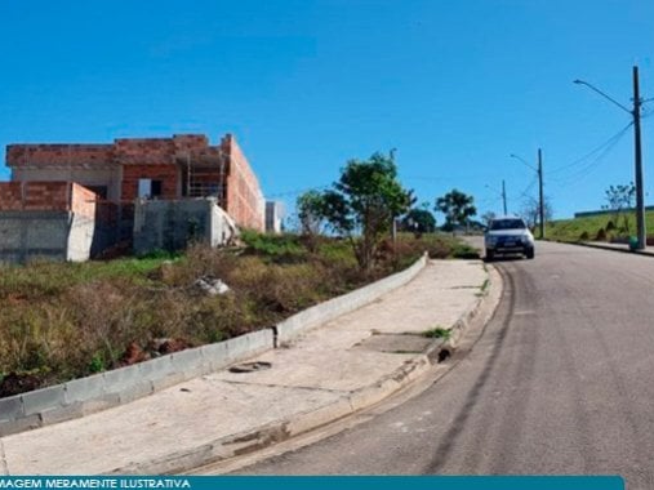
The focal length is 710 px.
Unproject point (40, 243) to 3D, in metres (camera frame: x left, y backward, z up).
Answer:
(11.68, -28.46, 0.08)

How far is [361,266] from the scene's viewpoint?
2015 centimetres

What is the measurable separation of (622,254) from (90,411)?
28188 mm

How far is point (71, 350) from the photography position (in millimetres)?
7853

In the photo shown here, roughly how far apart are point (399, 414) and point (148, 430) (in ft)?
8.07

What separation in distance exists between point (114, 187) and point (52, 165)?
144 inches

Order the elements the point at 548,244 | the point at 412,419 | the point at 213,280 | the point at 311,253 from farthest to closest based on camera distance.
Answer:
the point at 548,244 → the point at 311,253 → the point at 213,280 → the point at 412,419

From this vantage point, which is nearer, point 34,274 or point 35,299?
point 35,299

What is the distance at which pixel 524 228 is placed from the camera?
3084 centimetres

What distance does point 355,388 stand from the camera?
795 cm

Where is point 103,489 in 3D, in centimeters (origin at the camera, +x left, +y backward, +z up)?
(156, -488, -170)

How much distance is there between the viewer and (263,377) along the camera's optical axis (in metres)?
8.69

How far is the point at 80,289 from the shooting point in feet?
34.8

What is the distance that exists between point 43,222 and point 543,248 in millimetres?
25669

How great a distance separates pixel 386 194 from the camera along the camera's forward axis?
115ft

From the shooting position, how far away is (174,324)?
961 centimetres

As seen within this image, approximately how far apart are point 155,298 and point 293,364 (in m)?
3.37

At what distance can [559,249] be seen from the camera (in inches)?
1449

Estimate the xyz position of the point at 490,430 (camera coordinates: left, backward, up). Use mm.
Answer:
(-1438, -6306, -1628)

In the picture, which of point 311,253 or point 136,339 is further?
point 311,253

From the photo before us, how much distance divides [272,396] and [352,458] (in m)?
2.09

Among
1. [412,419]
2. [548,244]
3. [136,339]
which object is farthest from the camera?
[548,244]

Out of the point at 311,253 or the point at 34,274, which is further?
the point at 311,253
